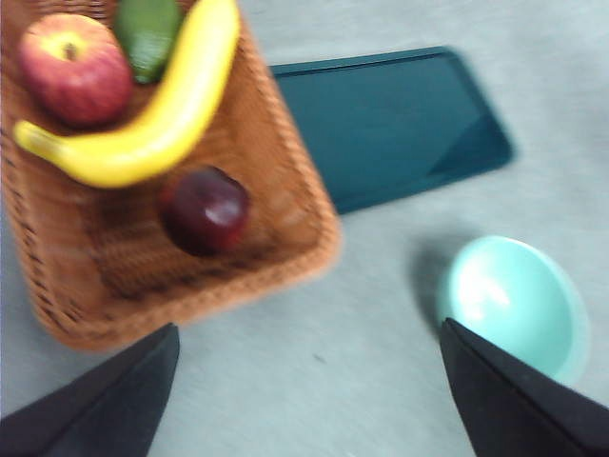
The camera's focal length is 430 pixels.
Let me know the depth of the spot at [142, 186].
33.5 centimeters.
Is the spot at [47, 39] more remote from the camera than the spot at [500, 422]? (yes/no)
Yes.
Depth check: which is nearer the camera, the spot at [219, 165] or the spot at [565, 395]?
The spot at [565, 395].
